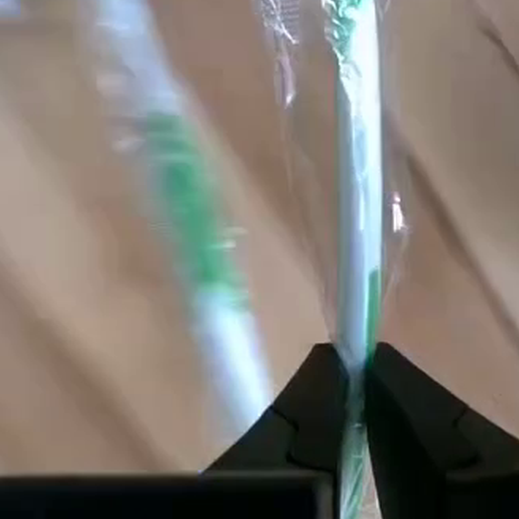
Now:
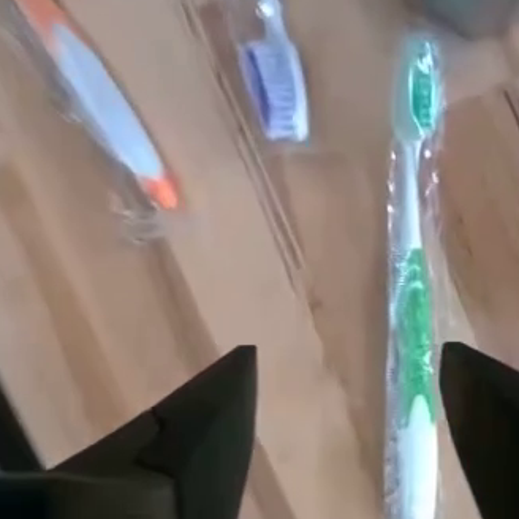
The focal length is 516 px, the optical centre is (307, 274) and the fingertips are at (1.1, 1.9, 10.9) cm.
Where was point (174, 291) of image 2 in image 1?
out of view
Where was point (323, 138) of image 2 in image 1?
[35, 6]
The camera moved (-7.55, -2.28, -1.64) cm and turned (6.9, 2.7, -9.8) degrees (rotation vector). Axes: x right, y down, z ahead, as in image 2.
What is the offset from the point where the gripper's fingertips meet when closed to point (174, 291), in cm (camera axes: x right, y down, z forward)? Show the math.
Same point in image 1: out of view, so can't triangulate
Depth ≈ 19.1 cm
Right of the camera = (x - centre x) · depth / focal length = (174 - 307) · 19.1 / 516 = -4.9 cm
Down from the camera = (y - centre y) · depth / focal length = (291 - 274) · 19.1 / 516 = 0.6 cm
Offset = (right, down, depth) - fingertips = (-4.9, 0.6, 19.1) - (1.1, 1.9, 10.9) = (-6.0, -1.3, 8.2) cm
Between the fingers? no
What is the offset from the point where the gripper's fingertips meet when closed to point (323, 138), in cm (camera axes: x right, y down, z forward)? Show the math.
Same point in image 1: (35, 6)
Lens distortion: small
Without the rotation = (35, 6) rotated by (-6.9, -2.7, 9.8) degrees = (63, 33)
Disparity in x = 63 - 323 = -260 px
Pixels from centre = 63 - 307 = -244 px
Depth = (focal length · move right - pixels from centre · move ahead) / disparity = (516 · (-7.55) - (-244) · (-1.64)) / (-260) = (-3895.8 - 400.16) / (-260) = -4295.96 / (-260) = 16.5 cm
Right of the camera = (x - centre x) · depth / focal length = (323 - 307) · 16.5 / 516 = 0.5 cm
Down from the camera = (y - centre y) · depth / focal length = (138 - 274) · 16.5 / 516 = -4.3 cm
Offset = (right, down, depth) - fingertips = (0.5, -4.3, 16.5) - (1.1, 1.9, 10.9) = (-0.6, -6.2, 5.6) cm
Between the fingers? no
